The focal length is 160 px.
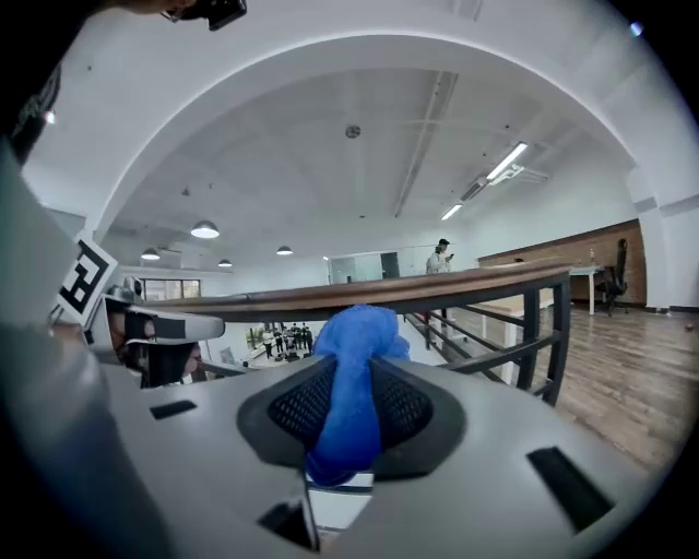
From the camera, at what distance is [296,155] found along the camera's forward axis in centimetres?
285.0

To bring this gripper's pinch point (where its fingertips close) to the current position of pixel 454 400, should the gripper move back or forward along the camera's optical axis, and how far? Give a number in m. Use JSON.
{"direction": "back", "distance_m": 0.040}

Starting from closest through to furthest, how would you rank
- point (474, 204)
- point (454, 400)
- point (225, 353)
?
point (454, 400)
point (474, 204)
point (225, 353)

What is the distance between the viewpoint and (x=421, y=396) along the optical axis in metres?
0.074

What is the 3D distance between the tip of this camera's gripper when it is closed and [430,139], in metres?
3.671

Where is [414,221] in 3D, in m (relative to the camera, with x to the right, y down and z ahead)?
(2.600, -2.223, 6.290)

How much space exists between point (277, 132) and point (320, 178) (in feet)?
5.365

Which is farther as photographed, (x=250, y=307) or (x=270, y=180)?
(x=270, y=180)

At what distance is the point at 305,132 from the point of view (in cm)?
231.8

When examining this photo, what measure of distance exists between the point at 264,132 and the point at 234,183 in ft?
5.788

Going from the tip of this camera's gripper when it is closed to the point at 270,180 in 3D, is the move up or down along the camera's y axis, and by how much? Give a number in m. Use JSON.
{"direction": "up", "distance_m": 2.375}

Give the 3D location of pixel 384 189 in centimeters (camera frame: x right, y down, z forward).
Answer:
(102.0, -255.4, 451.0)

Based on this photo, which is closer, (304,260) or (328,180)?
(328,180)

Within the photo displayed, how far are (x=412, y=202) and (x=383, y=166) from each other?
2.149 meters

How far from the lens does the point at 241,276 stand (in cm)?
734.1

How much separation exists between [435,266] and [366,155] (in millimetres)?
2759

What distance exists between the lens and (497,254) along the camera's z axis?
439.4 centimetres

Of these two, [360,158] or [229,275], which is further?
[229,275]

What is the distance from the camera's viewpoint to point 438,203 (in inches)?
203.08

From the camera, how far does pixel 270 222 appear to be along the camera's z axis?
570.6 cm

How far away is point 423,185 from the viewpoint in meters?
4.072

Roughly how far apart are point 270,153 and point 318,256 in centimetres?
451.9

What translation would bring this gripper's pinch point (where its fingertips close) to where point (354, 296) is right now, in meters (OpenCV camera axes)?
(0.016, -0.007, 0.255)

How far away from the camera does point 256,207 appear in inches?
179.69

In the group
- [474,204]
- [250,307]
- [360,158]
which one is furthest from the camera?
[474,204]

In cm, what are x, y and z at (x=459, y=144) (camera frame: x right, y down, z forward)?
(215.3, -259.9, 240.3)

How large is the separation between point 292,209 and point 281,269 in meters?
3.032
